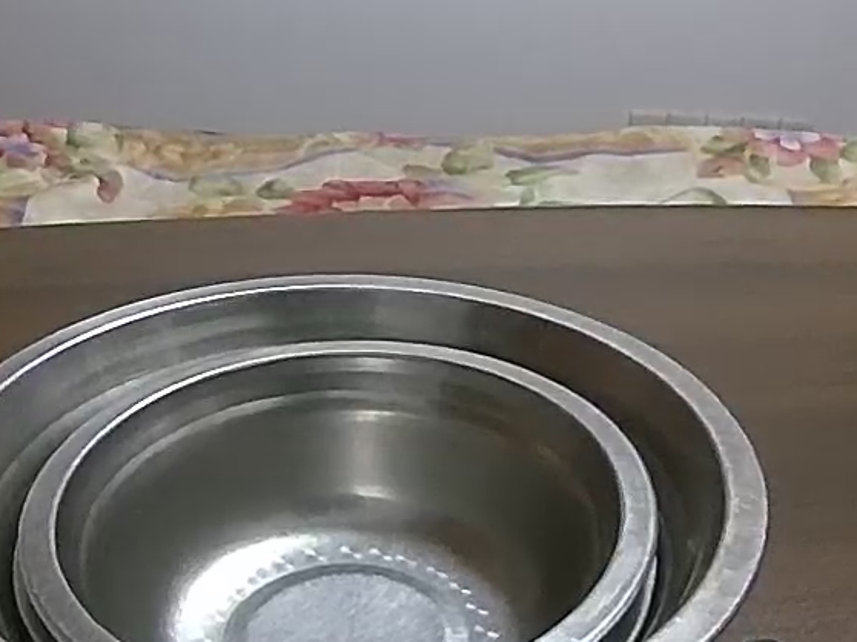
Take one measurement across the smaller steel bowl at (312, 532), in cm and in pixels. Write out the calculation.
Actual span ≈ 12.9 cm
Edge pixels: (17, 536), (656, 536)
Apparent span = 656 - 17 = 639 px
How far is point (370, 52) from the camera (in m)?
2.226
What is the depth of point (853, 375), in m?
0.415
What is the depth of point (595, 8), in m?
2.194
